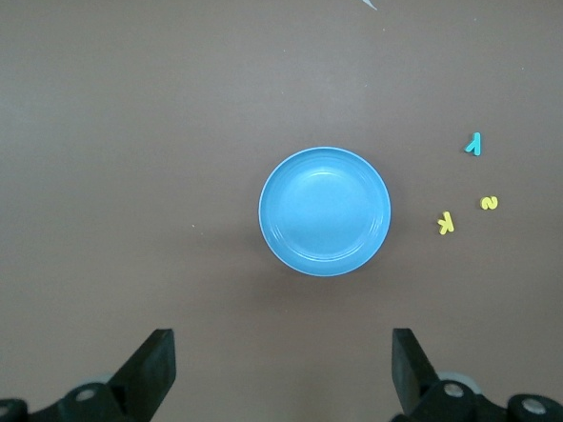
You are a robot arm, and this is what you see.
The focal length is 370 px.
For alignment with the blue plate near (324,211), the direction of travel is right.
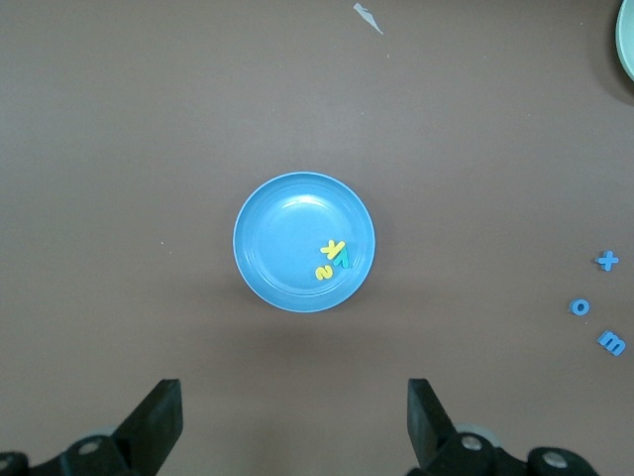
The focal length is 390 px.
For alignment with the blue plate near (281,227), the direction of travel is left.
